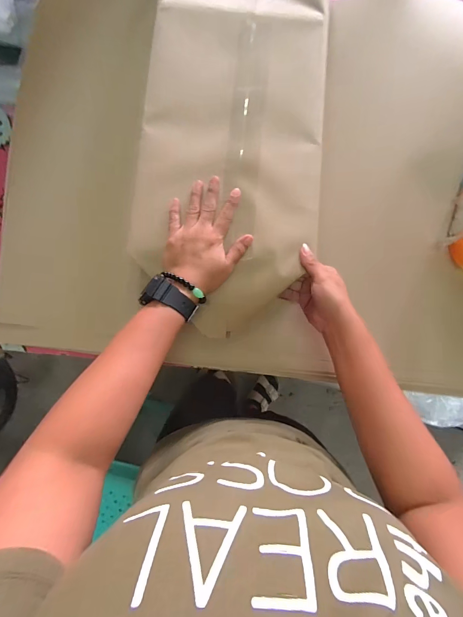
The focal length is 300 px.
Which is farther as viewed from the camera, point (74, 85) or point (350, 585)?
point (74, 85)

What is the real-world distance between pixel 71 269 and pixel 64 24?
340 mm

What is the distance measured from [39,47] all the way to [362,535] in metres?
0.636

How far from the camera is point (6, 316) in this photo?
48.4cm

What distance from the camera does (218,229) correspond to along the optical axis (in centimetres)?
39.2

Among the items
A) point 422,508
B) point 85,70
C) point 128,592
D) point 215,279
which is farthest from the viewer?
point 85,70

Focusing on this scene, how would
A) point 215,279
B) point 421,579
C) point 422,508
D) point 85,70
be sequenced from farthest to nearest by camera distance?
point 85,70 > point 215,279 > point 422,508 > point 421,579

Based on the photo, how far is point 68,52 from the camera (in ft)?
1.378

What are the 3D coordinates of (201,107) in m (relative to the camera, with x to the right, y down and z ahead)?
(-0.041, -0.287, 0.421)

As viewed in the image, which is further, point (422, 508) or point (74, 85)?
point (74, 85)

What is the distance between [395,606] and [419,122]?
598 millimetres

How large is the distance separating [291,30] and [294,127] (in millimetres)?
146

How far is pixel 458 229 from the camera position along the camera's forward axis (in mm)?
412

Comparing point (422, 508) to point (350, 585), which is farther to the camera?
point (422, 508)

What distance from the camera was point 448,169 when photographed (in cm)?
44.1

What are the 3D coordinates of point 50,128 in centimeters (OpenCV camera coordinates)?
(-26.0, -26.4, 44.7)

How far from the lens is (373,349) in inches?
13.27

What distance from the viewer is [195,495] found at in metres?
0.218

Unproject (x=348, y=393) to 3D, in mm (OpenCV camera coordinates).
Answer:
(141, 99, 349)

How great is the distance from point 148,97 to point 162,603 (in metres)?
0.527

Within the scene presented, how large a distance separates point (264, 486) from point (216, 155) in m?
0.392

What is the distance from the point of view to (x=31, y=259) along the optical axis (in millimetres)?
490

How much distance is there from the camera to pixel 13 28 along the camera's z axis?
394 mm
